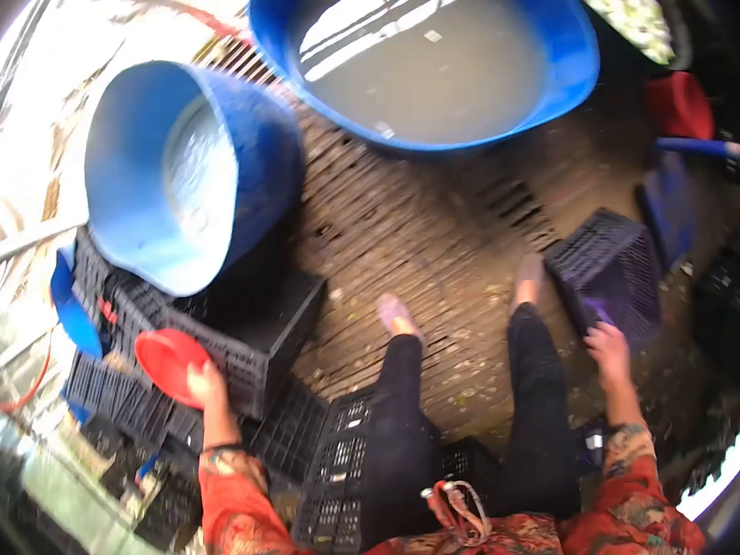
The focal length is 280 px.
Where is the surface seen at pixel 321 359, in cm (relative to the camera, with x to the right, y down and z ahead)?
(-18.8, 32.2, 106.8)

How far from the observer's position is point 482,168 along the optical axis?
28.67 inches

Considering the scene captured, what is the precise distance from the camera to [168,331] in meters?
0.50

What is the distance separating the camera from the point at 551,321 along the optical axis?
83.9 cm

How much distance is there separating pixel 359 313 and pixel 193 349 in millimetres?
578

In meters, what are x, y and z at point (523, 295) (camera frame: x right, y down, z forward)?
(0.478, 0.056, 0.788)

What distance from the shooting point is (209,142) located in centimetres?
76.4

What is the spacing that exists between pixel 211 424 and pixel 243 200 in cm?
39.8

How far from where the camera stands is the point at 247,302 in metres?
0.96

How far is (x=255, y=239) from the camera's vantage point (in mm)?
600

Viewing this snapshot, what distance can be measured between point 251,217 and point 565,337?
108.8 cm

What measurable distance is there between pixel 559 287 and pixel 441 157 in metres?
0.56

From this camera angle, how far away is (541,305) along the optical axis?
82.1 centimetres

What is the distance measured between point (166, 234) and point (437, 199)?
903 millimetres

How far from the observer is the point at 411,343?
807 millimetres

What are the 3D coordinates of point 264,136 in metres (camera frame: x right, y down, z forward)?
(-0.227, -0.306, 0.530)

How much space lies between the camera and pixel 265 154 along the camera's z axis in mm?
543

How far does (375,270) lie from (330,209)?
24.0 centimetres
